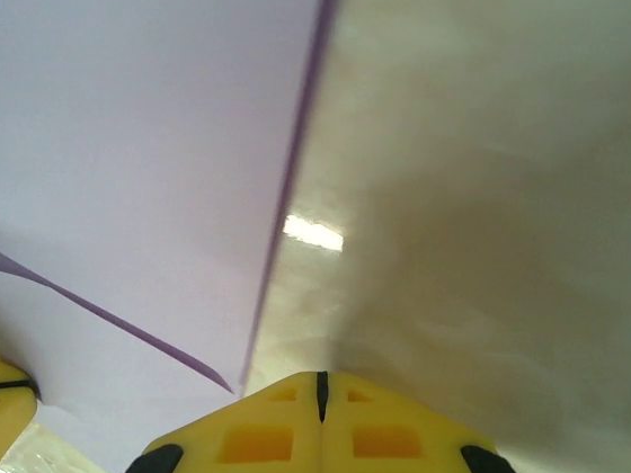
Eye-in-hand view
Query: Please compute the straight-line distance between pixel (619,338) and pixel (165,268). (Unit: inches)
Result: 3.6in.
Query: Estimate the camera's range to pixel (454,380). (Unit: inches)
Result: 3.3in.
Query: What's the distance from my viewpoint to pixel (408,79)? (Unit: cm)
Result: 6.5cm.
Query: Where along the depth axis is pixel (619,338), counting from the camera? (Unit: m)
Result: 0.068m.
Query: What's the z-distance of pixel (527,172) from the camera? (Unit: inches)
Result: 2.5in.
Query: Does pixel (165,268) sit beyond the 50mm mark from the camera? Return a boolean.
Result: True
